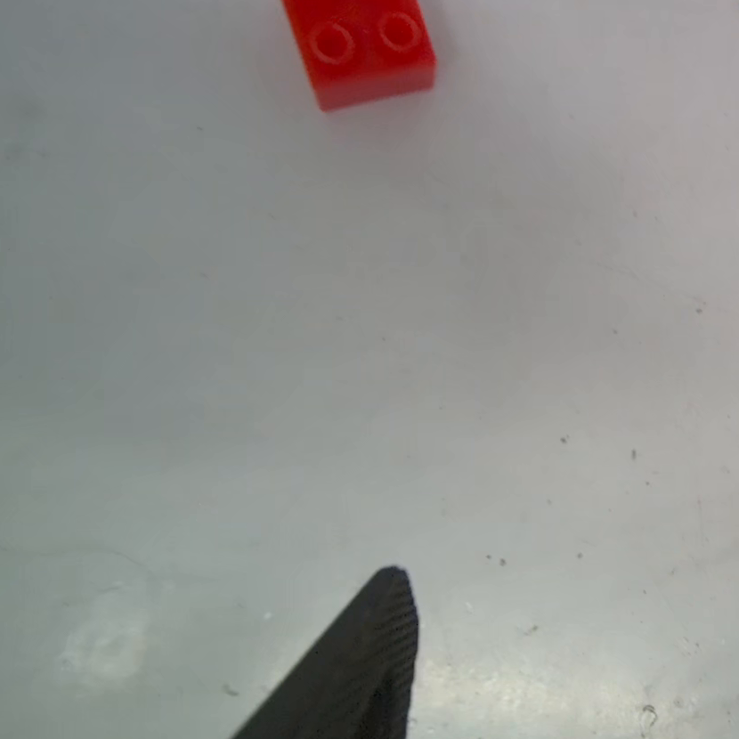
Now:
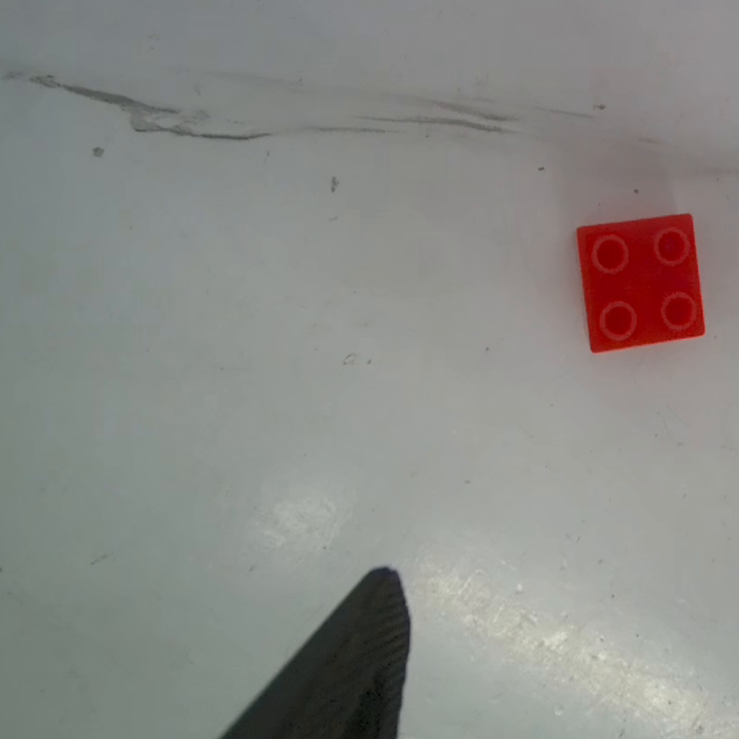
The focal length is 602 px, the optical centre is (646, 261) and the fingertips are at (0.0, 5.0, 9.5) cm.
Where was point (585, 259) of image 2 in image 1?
out of view
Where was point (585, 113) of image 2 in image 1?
out of view
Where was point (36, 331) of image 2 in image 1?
out of view
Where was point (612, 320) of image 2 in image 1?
[324, 42]
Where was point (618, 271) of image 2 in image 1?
out of view
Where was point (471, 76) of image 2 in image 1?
out of view
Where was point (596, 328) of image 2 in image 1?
[308, 53]
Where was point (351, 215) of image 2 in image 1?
out of view
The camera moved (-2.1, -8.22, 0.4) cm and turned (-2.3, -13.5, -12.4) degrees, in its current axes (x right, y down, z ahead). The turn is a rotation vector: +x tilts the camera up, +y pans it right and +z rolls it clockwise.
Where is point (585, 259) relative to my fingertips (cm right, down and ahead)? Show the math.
Same point in image 1: out of view, so can't triangulate
Depth by eye ≈ 15.5 cm
Right of the camera = (x - centre x) * depth / focal length = (585 - 646) * 15.5 / 602 = -1.6 cm
Down from the camera = (y - centre y) * depth / focal length = (259 - 261) * 15.5 / 602 = -0.1 cm
Offset = (right, down, depth) - fingertips = (-1.6, -0.1, 15.5) - (0.0, 5.0, 9.5) = (-1.6, -5.1, 6.0) cm
Is that point where the fingertips would close? no
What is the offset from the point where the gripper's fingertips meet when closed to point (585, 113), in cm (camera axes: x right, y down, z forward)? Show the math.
Same point in image 1: out of view, so can't triangulate
Depth by eye ≈ 17.4 cm
Right of the camera ≈ -1.8 cm
Down from the camera ≈ -4.0 cm
Offset = (right, down, depth) - fingertips = (-1.8, -4.0, 17.4) - (0.0, 5.0, 9.5) = (-1.8, -9.0, 7.9) cm
Is that point where the fingertips would close? no
